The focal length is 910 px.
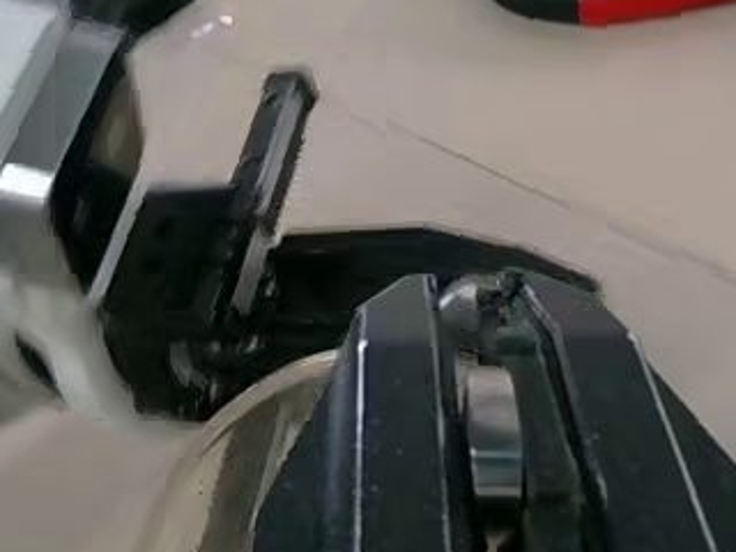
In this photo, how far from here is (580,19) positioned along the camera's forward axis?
441mm

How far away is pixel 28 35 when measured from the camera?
184mm

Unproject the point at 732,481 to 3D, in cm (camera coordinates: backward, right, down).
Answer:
(-6.4, 2.6, 1.5)

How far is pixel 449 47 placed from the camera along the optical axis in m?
0.483

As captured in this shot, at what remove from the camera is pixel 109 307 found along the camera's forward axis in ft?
0.687

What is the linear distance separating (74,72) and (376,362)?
0.461 feet

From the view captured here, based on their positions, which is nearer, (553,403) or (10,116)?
(553,403)

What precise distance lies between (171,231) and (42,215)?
0.120ft

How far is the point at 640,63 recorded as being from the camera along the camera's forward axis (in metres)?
0.412

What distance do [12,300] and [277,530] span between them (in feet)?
0.562

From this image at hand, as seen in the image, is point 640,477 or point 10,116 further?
point 10,116

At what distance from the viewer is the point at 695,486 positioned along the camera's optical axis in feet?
0.206

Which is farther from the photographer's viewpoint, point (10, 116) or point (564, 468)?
point (10, 116)

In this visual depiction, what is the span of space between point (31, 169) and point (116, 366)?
6.1 centimetres

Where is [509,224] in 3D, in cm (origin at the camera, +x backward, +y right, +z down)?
(-37.1, 5.8, -2.1)

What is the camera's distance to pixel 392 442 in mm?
64

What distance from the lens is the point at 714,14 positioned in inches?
16.30

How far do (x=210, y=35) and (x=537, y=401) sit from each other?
584 mm

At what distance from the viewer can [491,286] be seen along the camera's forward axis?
0.091 meters

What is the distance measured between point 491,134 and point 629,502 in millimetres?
366

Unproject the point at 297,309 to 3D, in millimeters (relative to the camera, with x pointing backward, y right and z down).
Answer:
(-218, -17, 8)
